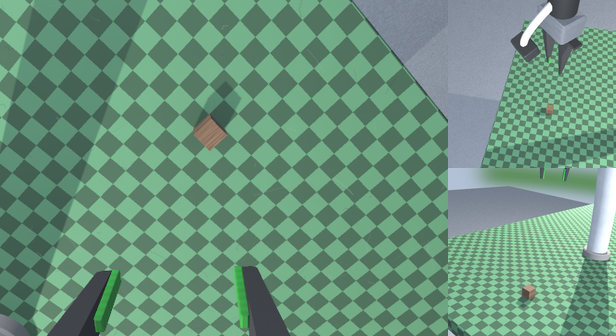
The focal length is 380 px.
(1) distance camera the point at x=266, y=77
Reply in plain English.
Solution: The point at x=266, y=77 sits about 13.8 inches away.
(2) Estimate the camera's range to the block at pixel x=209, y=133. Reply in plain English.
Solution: Its depth is about 13.4 inches.
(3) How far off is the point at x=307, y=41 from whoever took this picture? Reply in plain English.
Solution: It's roughly 13.5 inches from the lens.
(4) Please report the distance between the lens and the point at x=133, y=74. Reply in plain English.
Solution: Looks like 13.4 inches.
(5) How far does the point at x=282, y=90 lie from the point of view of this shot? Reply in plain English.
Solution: Roughly 14.0 inches from the viewpoint.
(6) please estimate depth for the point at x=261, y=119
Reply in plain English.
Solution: That's 14.3 inches.
